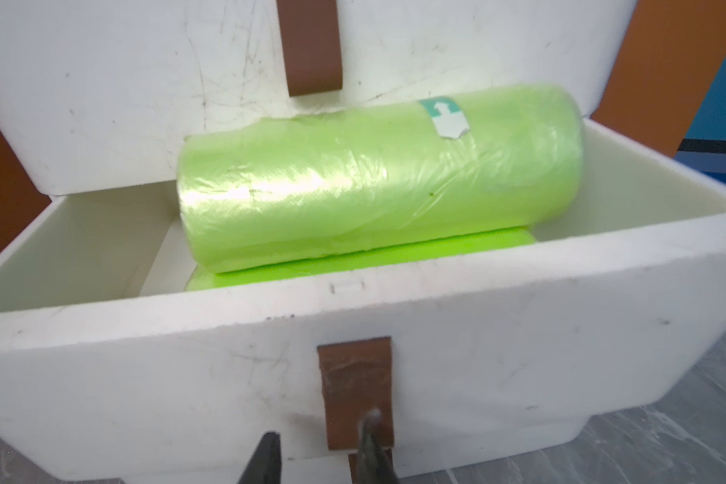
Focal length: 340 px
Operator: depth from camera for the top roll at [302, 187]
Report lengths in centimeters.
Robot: 10.7 centimeters.
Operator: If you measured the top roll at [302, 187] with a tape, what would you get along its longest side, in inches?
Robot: 5.2 inches.
